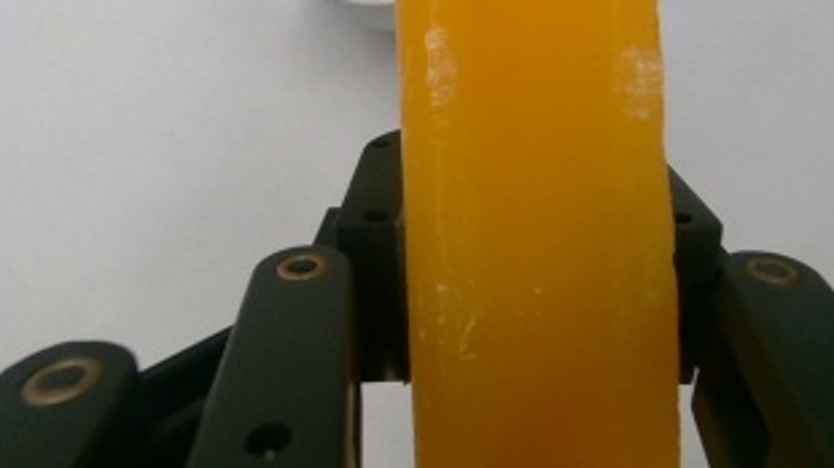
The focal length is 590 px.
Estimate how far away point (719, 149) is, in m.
0.226
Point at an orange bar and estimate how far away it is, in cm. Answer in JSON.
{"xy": [539, 205], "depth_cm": 7.4}
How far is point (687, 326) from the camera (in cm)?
8.4
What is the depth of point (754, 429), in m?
0.070
